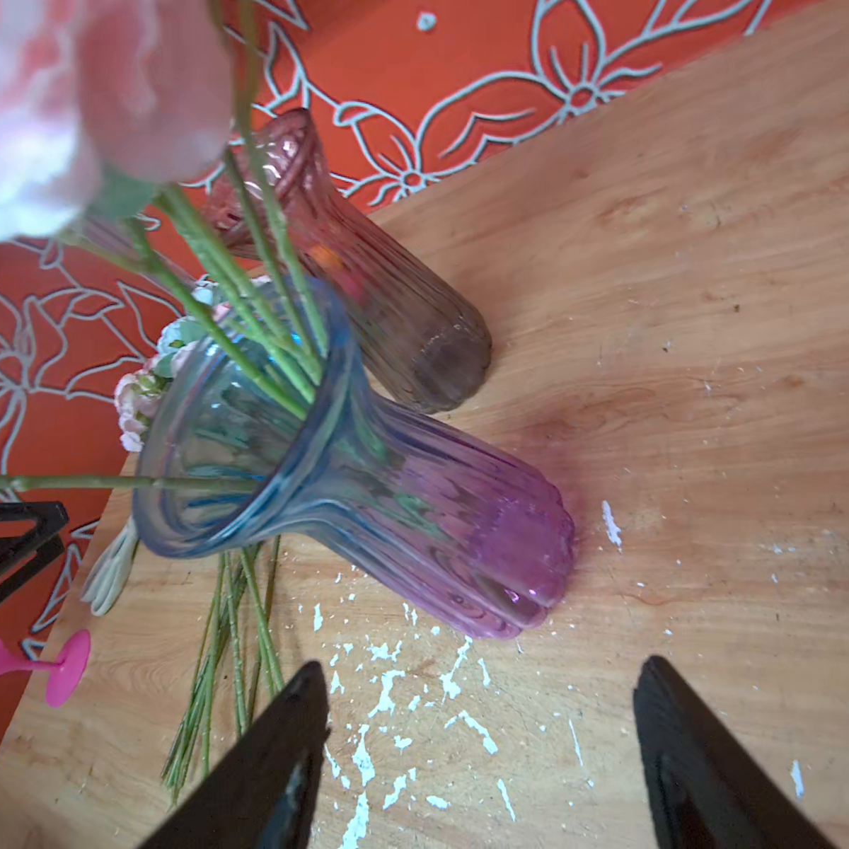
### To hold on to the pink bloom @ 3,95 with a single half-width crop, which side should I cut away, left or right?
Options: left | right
right

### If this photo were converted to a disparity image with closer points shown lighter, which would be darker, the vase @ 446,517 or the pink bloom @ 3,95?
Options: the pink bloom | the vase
the vase

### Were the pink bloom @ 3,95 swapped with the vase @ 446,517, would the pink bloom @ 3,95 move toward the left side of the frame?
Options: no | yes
no

